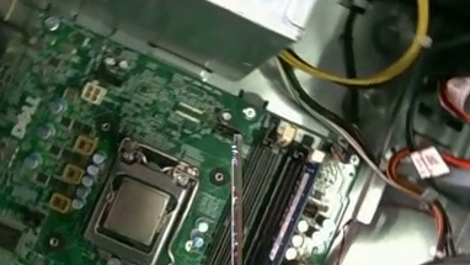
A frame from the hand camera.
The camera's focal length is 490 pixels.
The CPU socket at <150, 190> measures 5 cm across.
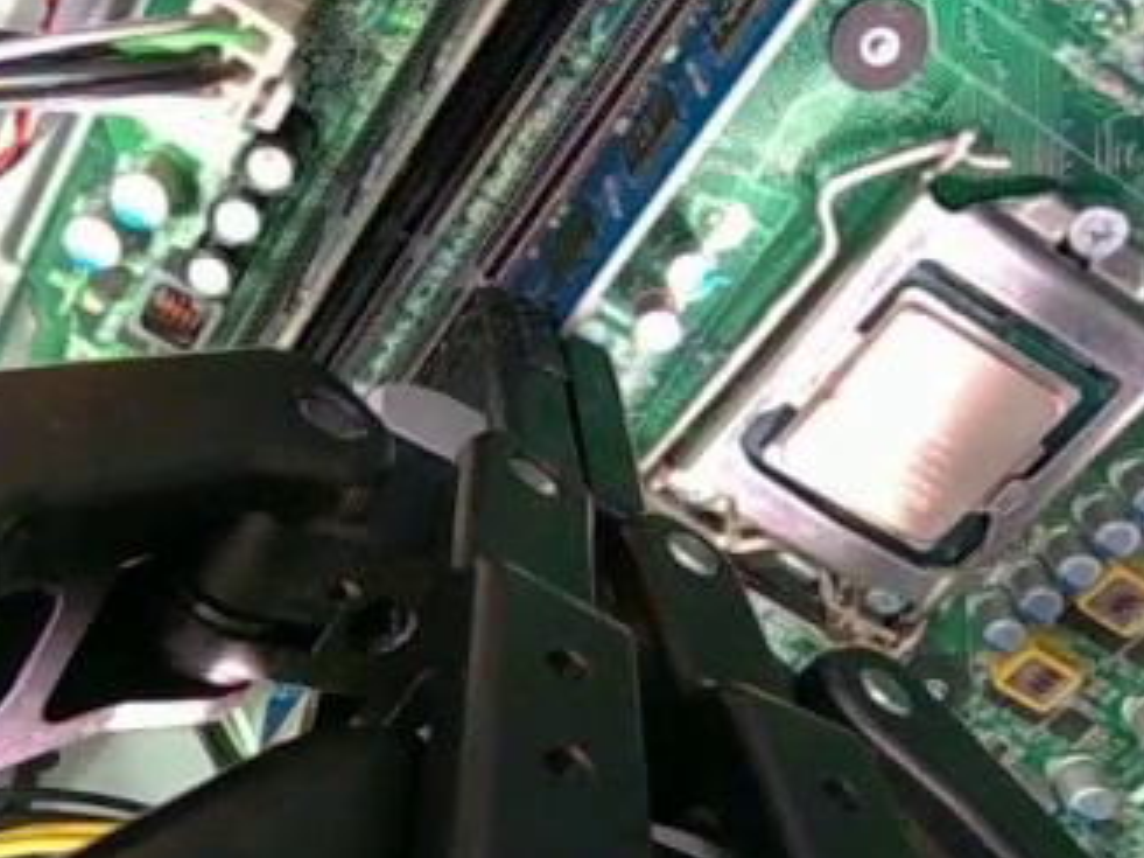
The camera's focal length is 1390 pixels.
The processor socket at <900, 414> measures 6 cm across.
